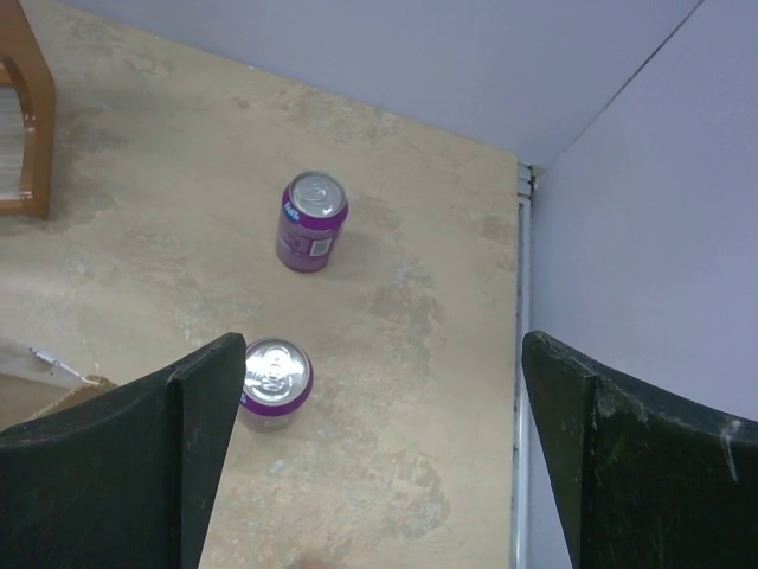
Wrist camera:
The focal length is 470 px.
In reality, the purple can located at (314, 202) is 6 centimetres wide.
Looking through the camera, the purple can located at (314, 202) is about 44 centimetres away.
